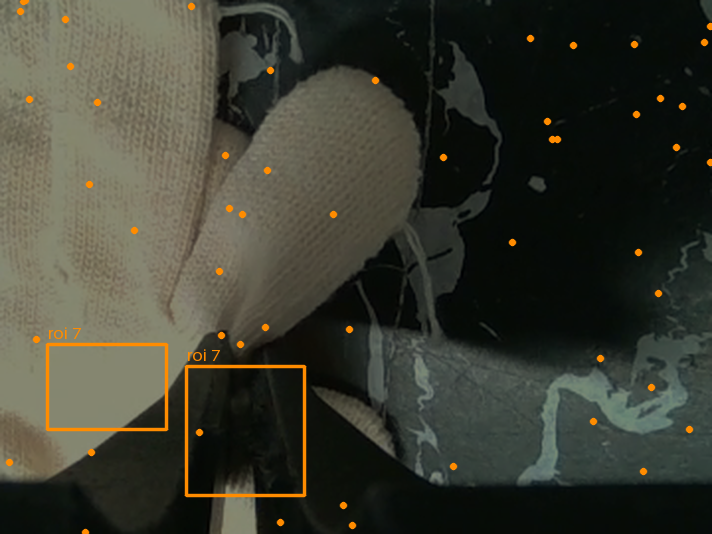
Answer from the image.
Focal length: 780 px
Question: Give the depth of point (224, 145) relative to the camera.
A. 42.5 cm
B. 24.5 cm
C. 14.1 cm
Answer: C.

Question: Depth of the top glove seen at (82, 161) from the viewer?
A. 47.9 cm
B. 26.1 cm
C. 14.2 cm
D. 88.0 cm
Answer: C.

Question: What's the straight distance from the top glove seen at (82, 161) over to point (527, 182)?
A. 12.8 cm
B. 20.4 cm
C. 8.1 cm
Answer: C.

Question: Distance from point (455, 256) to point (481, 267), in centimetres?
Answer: 0.5 cm

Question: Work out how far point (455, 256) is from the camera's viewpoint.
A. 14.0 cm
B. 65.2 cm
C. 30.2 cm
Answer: A.

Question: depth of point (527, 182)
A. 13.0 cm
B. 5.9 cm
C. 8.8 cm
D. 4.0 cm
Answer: A.

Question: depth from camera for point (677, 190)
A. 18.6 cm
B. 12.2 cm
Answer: B.

